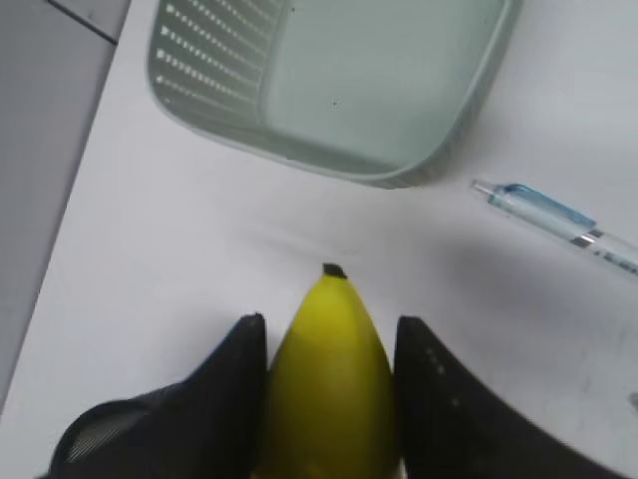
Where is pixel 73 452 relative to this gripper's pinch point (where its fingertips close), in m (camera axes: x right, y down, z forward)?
(-0.104, 0.060, 0.084)

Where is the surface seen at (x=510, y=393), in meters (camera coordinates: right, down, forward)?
(0.094, 0.084, 0.243)

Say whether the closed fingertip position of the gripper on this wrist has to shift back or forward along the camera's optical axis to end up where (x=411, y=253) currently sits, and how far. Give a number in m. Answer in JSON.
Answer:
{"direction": "forward", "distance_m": 0.144}

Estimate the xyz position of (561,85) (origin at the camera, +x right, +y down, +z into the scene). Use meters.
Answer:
(0.122, -0.069, 0.248)

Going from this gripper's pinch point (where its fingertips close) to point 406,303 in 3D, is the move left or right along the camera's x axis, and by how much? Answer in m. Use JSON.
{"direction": "right", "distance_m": 0.044}

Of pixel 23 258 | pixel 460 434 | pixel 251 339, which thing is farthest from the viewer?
pixel 23 258

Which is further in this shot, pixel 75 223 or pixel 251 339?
pixel 75 223

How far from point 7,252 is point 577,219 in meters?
0.328

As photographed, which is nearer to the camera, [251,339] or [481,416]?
[481,416]

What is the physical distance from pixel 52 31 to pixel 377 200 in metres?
0.218

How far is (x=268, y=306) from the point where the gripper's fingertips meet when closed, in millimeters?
171

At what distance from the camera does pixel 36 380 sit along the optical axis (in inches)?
13.16

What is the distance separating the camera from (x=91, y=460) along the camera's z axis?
0.065 m

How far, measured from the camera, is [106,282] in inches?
12.77

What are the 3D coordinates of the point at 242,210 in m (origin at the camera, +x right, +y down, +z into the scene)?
(-0.047, -0.007, 0.298)

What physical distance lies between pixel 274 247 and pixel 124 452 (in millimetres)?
224

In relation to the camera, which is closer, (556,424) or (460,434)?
(460,434)

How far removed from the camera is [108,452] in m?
0.067

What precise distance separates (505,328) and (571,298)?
0.034 meters

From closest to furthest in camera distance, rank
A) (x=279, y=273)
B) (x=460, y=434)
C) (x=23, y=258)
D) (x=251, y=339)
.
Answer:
(x=460, y=434) → (x=251, y=339) → (x=279, y=273) → (x=23, y=258)

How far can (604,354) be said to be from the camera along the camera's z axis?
232mm

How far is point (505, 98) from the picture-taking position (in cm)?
25.6

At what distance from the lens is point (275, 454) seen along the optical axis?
0.328ft

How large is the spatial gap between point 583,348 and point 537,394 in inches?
1.21

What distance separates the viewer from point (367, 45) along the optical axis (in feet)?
0.937

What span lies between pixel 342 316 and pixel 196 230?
0.210 metres

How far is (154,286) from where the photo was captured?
313 millimetres
